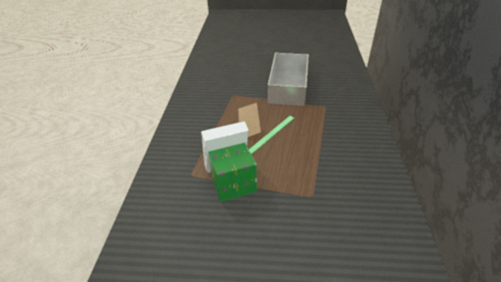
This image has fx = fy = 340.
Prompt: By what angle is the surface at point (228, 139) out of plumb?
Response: 13°

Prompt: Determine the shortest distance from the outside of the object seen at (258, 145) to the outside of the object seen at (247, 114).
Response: 24 mm

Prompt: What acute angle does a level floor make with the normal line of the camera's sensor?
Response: 41°

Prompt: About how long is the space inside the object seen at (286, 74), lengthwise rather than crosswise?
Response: 205 mm

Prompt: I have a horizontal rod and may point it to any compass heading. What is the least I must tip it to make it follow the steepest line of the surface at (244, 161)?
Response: 0°

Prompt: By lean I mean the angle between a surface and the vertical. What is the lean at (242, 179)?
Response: 0°

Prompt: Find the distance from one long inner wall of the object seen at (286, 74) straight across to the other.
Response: 108 mm

